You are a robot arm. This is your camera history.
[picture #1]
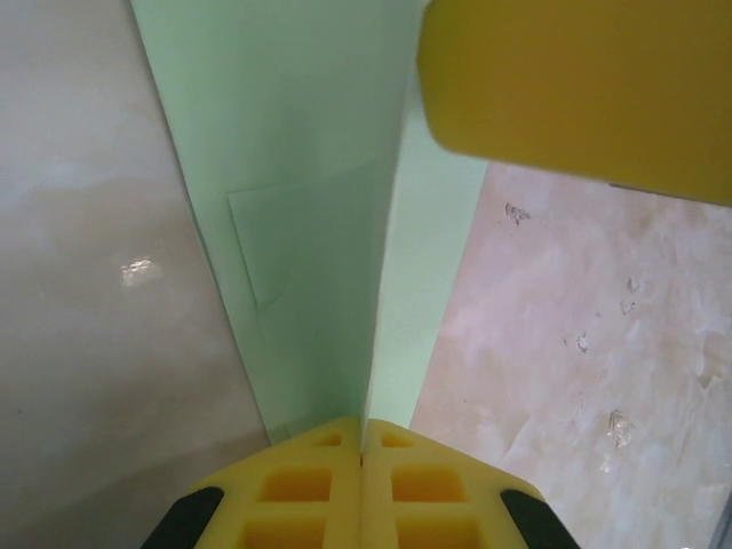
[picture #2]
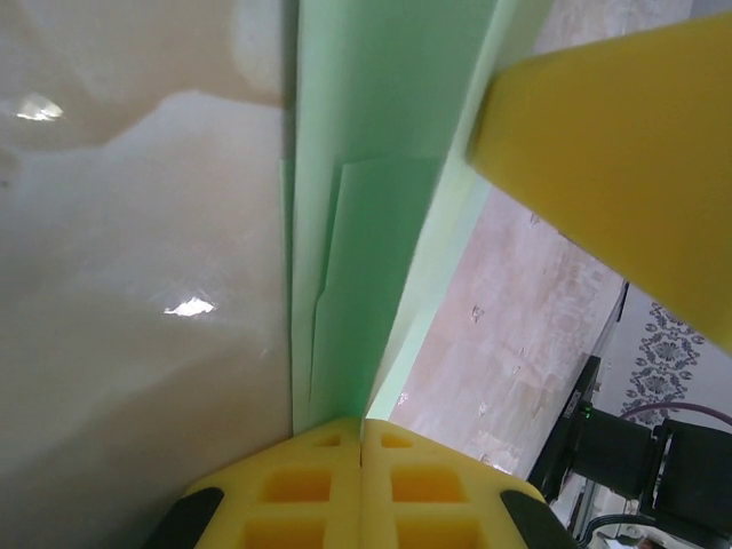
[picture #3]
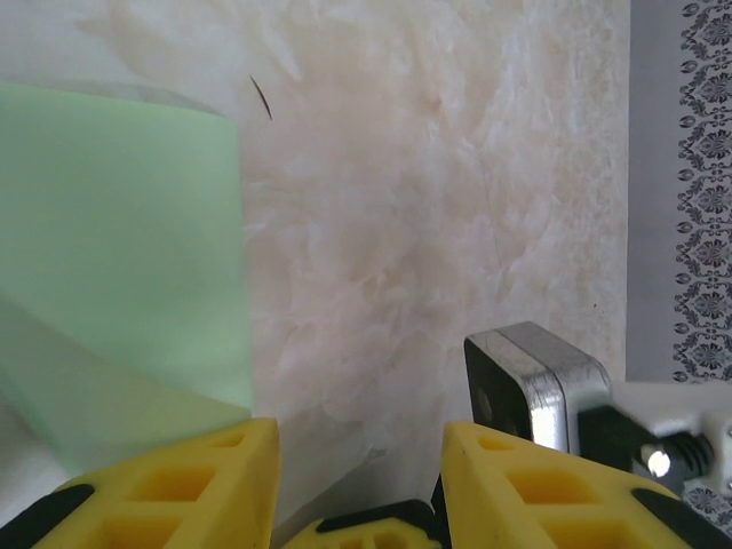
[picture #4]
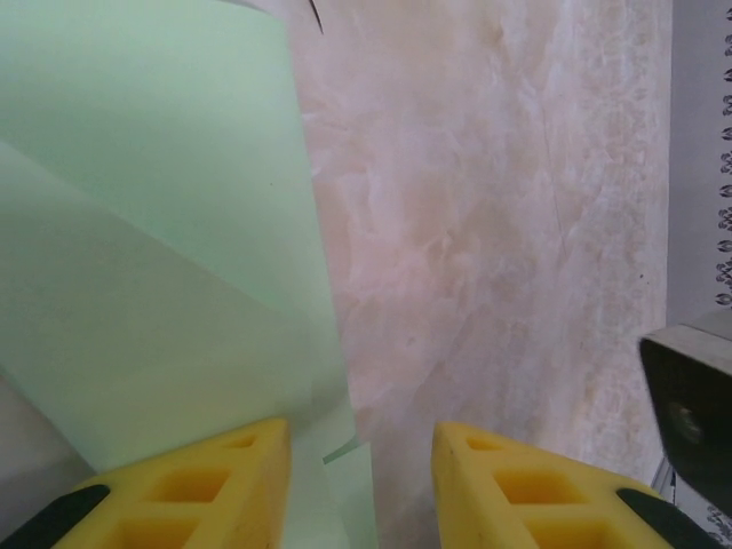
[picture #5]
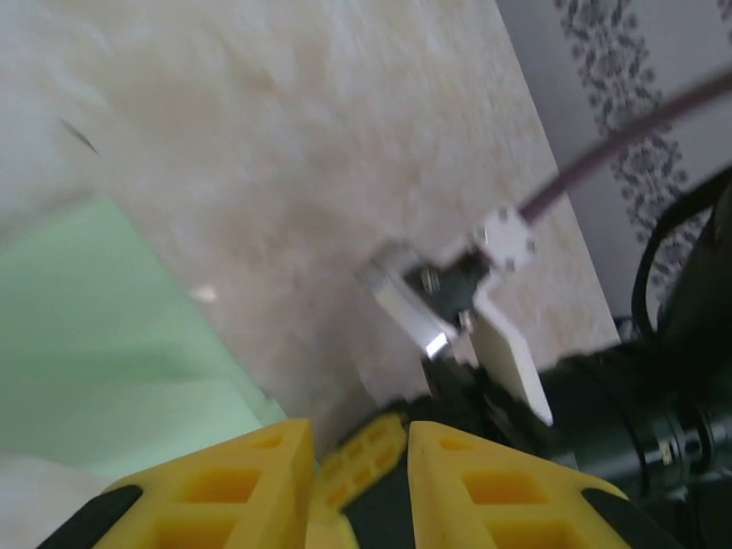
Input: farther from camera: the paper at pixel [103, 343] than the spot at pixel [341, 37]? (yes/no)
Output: No
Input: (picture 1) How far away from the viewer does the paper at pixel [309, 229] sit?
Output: 9.3 cm
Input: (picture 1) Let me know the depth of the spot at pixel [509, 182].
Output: 13.6 cm
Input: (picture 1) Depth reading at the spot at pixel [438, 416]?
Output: 11.4 cm
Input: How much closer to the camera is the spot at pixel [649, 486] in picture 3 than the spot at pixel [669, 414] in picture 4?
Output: 3.8 cm
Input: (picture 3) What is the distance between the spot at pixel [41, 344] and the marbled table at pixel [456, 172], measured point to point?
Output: 18.2 cm
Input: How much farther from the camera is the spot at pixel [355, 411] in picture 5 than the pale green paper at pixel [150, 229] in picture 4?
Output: 14.0 cm
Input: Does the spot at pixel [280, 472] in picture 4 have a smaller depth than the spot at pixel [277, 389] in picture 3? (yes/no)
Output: Yes
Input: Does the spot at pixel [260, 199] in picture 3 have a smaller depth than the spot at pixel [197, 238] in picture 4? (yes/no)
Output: No
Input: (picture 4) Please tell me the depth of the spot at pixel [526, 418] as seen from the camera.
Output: 20.7 cm
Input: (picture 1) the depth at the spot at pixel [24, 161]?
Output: 6.6 cm
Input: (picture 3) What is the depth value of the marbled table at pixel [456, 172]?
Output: 21.9 cm
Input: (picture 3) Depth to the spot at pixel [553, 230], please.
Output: 31.8 cm
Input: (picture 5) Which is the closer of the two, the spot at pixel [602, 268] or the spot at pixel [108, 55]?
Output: The spot at pixel [108, 55]
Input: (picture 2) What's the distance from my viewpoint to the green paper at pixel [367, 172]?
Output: 7.1 cm
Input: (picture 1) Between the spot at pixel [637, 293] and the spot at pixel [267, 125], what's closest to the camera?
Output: The spot at pixel [267, 125]
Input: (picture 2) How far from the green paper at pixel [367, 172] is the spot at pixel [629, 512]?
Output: 41.8 cm
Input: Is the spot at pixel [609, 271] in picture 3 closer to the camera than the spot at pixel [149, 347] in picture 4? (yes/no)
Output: No
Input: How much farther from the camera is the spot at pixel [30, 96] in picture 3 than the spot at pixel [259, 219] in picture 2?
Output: 2.6 cm
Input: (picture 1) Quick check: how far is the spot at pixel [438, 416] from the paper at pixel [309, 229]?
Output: 5.8 cm
